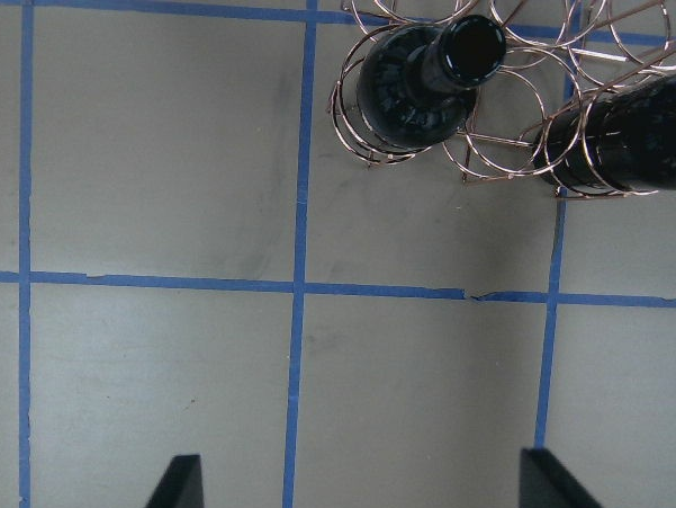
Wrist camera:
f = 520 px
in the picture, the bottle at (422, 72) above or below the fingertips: above
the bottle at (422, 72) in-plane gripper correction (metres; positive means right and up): [0.038, 0.146]
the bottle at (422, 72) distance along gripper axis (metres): 0.106
